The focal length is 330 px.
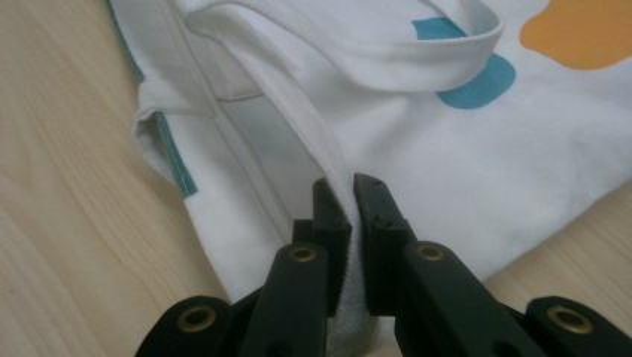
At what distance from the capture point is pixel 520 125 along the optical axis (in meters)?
0.173

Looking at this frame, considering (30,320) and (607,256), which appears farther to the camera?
(607,256)

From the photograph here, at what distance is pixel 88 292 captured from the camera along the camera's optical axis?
5.16 inches

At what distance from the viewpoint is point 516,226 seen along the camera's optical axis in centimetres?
14.7

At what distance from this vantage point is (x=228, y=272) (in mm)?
117

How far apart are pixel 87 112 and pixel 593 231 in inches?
10.96

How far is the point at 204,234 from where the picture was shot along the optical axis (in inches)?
4.88

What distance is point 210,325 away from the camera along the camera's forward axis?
53 millimetres

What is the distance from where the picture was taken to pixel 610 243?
0.577 ft

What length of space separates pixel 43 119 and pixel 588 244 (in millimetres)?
290

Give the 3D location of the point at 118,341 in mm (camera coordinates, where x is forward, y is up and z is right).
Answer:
(126, -64, -77)

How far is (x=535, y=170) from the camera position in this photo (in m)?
0.164

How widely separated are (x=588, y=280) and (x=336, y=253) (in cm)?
16.2

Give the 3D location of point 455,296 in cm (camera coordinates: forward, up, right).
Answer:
(5.7, -2.1, 2.5)

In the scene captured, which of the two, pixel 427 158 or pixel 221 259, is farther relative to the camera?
pixel 427 158

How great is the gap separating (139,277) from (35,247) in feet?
0.149

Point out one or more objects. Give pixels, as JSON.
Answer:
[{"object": "white handle strap", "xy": [306, 127]}]
